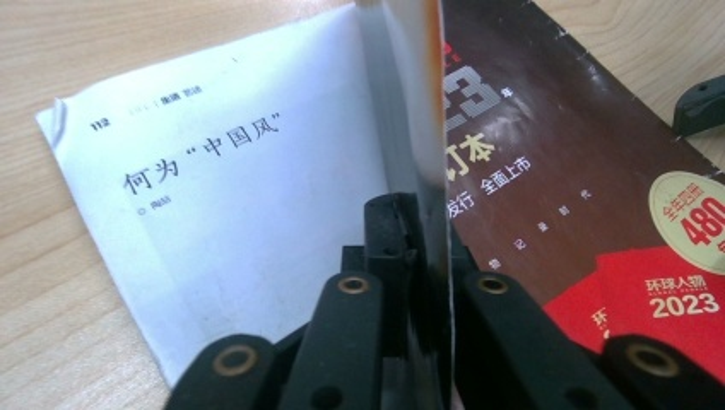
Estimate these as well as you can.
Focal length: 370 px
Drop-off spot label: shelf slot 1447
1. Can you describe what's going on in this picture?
A black gripper is pinching an upright page or pages of a Chinese-language magazine lying on a light wood-grain surface. To the left is a mostly blank white page with a Chinese heading, and to the right is a dark brown page with red areas and a pale round badge. Part of another black object shows at the right edge.
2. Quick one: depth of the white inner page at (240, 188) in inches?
5.0 inches
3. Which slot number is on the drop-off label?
Shelf slot 1447
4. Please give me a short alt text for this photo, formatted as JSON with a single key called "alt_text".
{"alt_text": "A black gripper holding an upright page of a Chinese magazine on a light wood-grain surface"}
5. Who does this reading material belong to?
The photo can't tell me who owns it.
